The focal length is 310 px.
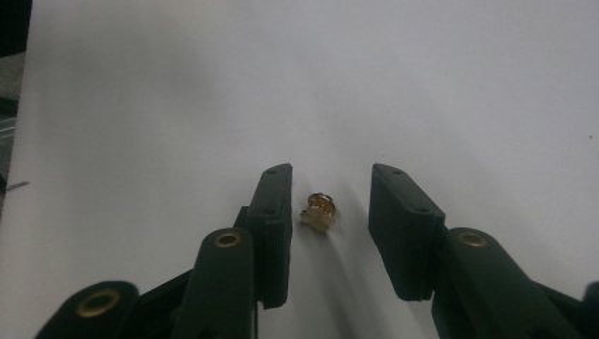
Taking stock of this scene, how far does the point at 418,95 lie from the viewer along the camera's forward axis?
0.480 feet

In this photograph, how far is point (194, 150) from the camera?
0.134 meters

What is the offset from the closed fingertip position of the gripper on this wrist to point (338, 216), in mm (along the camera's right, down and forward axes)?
(6, 11, 4)

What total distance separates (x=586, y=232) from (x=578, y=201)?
1.3cm

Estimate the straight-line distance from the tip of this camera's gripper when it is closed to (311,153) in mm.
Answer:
23

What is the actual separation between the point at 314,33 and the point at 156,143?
0.340 ft

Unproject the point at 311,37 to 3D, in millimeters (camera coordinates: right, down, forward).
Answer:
(7, -73, 170)

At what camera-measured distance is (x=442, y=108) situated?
0.142m

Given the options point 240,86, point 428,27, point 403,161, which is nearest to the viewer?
point 403,161

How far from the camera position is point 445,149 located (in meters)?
0.130

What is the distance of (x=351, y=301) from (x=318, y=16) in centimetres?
15.5

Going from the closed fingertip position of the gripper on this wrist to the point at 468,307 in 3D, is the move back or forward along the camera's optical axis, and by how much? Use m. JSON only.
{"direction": "back", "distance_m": 0.061}

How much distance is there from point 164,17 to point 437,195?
180mm

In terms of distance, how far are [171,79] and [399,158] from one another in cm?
11.8

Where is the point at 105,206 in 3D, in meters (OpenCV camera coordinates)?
(-0.077, 0.015, 0.121)

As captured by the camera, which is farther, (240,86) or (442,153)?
(240,86)

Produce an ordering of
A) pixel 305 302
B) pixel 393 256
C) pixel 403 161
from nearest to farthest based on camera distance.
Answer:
pixel 393 256
pixel 305 302
pixel 403 161

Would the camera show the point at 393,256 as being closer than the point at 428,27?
Yes

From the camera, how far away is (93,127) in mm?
141

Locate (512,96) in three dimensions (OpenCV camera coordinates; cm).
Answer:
(10.1, -3.4, 14.5)

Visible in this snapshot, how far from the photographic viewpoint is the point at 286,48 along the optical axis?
0.166 metres

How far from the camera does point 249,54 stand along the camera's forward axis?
165 millimetres

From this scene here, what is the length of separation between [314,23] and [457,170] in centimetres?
11.4

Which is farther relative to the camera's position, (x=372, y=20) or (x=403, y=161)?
(x=372, y=20)

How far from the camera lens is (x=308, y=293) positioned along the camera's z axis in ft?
0.337

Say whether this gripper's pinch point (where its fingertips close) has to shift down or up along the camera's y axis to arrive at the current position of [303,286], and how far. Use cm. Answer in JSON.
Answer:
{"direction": "down", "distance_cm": 3.3}

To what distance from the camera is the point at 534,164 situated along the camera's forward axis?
125 millimetres
